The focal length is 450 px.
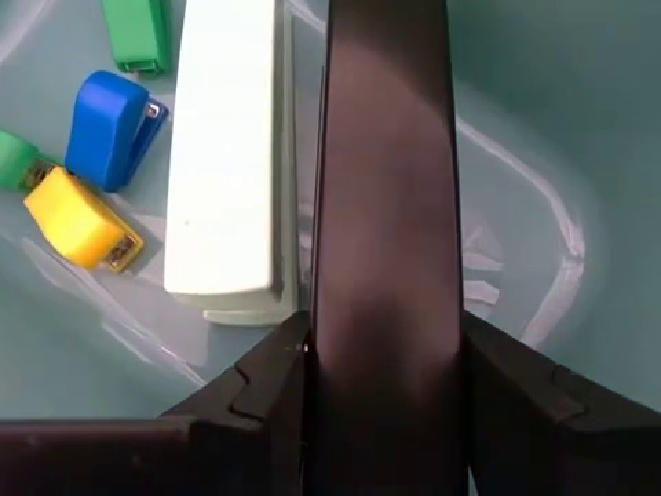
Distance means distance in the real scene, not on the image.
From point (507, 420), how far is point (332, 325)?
3.4 cm

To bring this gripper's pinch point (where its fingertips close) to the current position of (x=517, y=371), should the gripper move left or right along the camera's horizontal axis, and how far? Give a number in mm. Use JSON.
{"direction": "right", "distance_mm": 19}

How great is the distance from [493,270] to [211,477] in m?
0.148

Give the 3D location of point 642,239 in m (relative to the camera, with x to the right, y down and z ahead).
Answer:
(0.103, -0.003, 0.146)

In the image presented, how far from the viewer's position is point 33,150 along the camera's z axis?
0.158 metres

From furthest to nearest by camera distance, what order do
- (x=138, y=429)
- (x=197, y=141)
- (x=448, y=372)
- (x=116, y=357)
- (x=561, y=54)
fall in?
1. (x=116, y=357)
2. (x=561, y=54)
3. (x=197, y=141)
4. (x=448, y=372)
5. (x=138, y=429)

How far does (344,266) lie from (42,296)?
14.0 cm

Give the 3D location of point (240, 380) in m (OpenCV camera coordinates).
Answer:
(-0.014, 0.020, 0.068)

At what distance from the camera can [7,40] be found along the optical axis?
0.181 m

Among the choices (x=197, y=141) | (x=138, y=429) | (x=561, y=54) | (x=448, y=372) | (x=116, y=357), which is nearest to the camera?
(x=138, y=429)

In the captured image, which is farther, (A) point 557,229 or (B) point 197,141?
(A) point 557,229

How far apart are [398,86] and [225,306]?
0.074 metres

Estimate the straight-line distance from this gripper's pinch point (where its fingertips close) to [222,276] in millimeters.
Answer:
41

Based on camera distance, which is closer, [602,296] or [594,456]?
[594,456]

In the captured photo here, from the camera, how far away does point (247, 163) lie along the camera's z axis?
11.9 centimetres

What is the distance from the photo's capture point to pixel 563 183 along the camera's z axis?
167 millimetres

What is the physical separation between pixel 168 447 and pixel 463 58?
0.169m

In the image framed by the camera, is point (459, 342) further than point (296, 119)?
No

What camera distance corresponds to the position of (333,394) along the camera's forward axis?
8.1 cm

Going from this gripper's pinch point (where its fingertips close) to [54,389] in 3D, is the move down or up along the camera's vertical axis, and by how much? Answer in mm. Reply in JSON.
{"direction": "down", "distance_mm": 33}

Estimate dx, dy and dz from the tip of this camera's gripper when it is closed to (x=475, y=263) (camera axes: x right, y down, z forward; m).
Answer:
(0.044, -0.013, 0.059)

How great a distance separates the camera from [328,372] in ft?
0.269

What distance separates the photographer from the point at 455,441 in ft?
0.259

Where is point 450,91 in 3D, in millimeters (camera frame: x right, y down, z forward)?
(27, -35, 99)

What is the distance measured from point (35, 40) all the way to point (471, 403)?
0.692 feet

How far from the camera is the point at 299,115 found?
0.173m

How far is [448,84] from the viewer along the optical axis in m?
0.099
